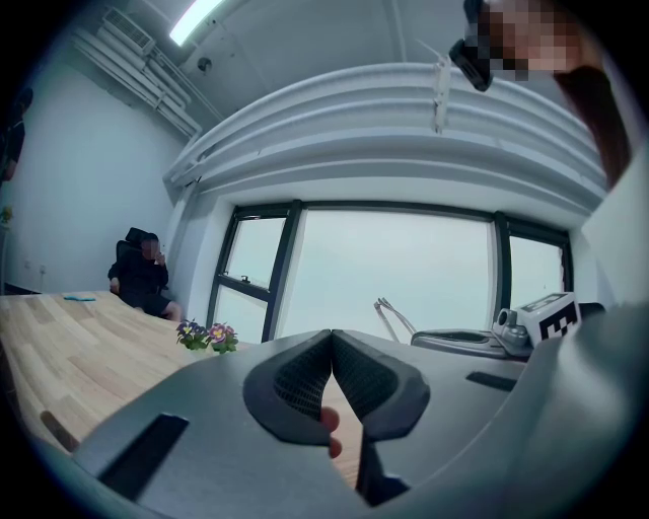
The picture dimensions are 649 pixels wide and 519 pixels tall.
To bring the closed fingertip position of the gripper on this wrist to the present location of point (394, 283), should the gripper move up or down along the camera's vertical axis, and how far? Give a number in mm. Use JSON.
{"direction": "down", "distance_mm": 115}

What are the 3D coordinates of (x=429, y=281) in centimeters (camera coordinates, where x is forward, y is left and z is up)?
(90.9, -69.4, -15.1)

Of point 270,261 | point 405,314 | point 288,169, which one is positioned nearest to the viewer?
point 405,314

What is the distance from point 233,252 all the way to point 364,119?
1721 mm

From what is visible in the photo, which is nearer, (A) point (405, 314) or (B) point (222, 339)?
(B) point (222, 339)

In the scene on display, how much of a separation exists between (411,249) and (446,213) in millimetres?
395

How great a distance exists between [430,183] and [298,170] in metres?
0.92

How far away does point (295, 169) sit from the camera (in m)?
1.10

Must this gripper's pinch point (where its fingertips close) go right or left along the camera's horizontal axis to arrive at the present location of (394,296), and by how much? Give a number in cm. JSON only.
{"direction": "right", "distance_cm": 46.0}

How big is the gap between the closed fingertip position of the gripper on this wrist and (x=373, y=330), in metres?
1.02

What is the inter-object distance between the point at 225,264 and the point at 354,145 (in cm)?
170.5

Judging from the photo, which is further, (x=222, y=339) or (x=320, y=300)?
(x=320, y=300)

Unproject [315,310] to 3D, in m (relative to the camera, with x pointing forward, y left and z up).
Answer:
(1.143, 0.078, -0.401)

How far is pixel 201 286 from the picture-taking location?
4.484 feet

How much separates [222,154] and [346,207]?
46.92 inches

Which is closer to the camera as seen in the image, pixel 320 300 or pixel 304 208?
pixel 320 300

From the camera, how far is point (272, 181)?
1.15 m

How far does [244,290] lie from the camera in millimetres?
1356

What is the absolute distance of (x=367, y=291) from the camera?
1045 millimetres

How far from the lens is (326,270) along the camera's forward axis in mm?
1188

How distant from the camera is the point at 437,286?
2.894 feet

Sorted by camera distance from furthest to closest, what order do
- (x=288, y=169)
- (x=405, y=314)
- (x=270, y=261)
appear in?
(x=270, y=261) > (x=288, y=169) > (x=405, y=314)

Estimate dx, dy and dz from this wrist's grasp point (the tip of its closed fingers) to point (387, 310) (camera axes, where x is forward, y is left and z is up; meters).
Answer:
(0.857, -0.411, -0.299)

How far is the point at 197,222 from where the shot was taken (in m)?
1.51

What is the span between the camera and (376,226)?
1.12 m

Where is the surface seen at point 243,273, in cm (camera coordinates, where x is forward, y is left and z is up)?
(147.1, 85.0, -14.9)

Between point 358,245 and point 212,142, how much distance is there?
146.1cm
